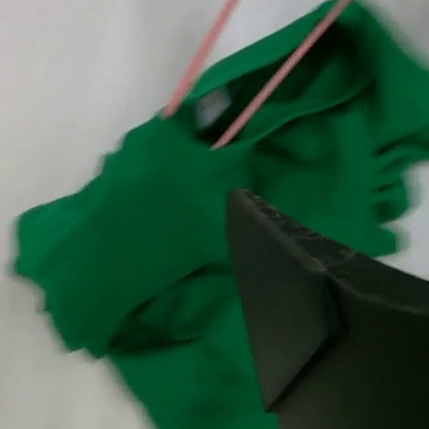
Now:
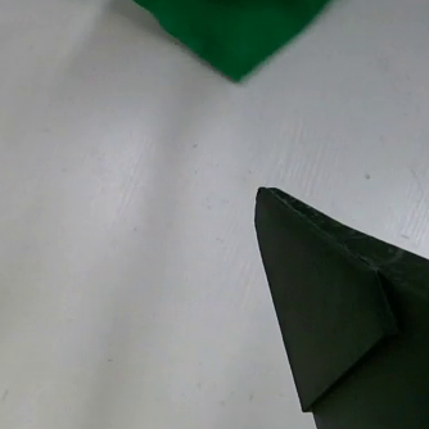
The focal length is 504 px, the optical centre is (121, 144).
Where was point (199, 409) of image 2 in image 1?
hidden
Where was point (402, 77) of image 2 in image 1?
out of view
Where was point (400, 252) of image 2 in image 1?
on the gripper
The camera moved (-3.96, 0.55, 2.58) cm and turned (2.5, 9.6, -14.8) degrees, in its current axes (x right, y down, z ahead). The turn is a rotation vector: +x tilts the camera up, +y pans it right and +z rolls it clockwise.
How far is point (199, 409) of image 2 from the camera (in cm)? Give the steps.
Same point in image 1: hidden, so can't triangulate
Depth by eye ≈ 35.2 cm
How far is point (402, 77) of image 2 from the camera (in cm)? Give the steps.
Same point in image 1: out of view, so can't triangulate
Depth by eye ≈ 39.9 cm
